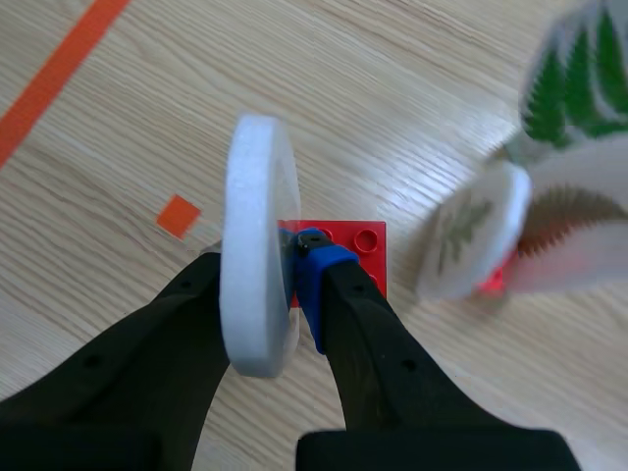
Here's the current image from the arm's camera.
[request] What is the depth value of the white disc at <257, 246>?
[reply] Close to 8.0 centimeters.
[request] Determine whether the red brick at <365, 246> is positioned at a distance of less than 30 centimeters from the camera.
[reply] Yes.
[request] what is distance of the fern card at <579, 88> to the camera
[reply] About 16.3 centimeters.
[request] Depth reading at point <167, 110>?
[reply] Around 23.0 centimeters.
